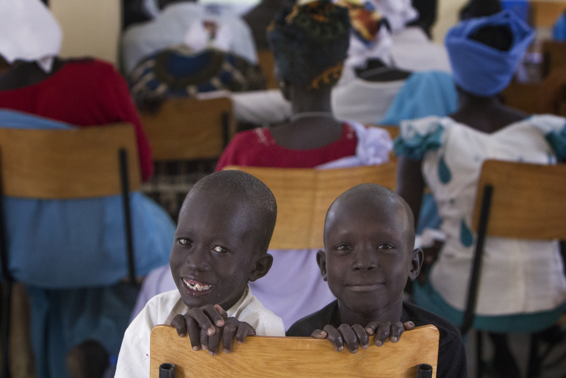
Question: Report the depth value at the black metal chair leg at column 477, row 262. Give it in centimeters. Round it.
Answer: approx. 239 cm

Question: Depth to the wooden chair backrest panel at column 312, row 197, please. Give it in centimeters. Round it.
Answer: approx. 209 cm

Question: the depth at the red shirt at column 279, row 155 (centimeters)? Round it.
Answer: approx. 230 cm

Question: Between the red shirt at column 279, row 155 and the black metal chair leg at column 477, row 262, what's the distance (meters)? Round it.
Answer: approx. 0.60 m

